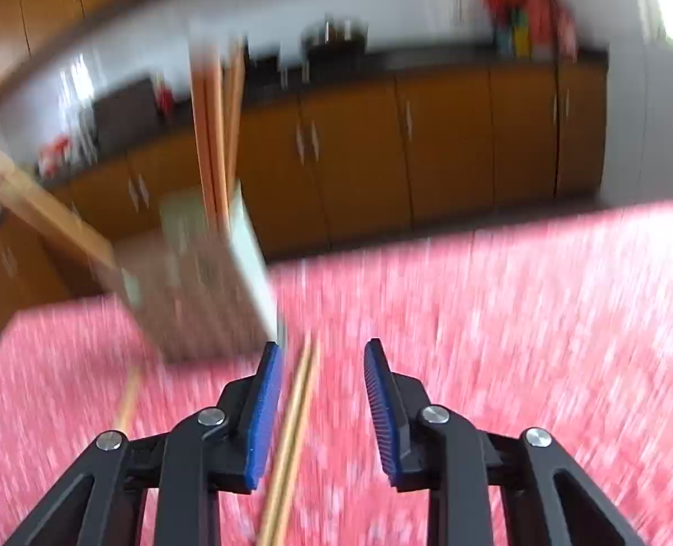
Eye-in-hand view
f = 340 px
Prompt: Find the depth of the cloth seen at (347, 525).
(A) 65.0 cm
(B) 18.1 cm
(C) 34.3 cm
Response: B

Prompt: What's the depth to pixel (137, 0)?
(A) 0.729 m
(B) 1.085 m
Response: B

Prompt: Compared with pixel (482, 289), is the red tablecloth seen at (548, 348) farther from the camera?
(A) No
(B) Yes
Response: A

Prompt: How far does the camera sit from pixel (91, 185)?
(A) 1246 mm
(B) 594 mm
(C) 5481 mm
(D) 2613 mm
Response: A

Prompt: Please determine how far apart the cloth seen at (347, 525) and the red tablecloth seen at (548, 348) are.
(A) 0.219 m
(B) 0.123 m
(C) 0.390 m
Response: A

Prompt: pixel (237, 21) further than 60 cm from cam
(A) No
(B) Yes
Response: B

